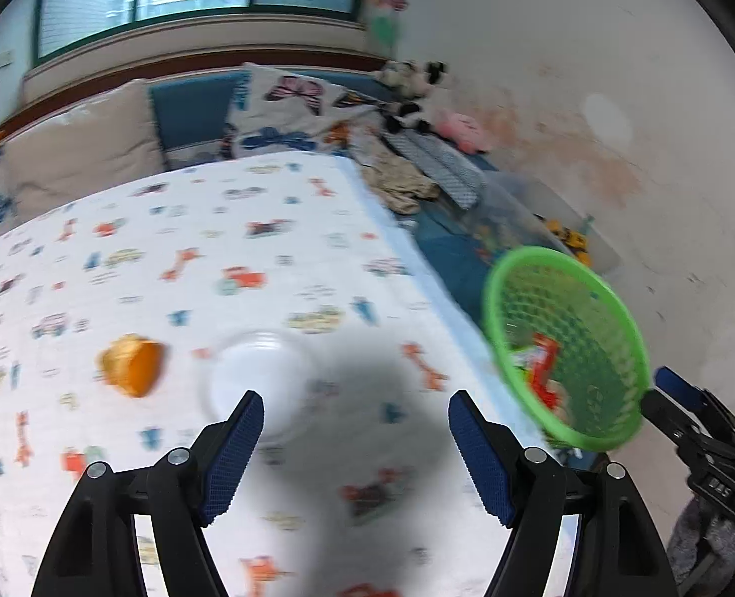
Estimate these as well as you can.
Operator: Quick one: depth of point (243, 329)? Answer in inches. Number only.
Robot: 9.5
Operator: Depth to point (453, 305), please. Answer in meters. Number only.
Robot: 0.314
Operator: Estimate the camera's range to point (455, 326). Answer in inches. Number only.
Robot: 11.6
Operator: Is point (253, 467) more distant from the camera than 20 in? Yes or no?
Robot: No.
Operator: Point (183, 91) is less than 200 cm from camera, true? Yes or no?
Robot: Yes.
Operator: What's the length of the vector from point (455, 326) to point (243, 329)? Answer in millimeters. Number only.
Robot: 197
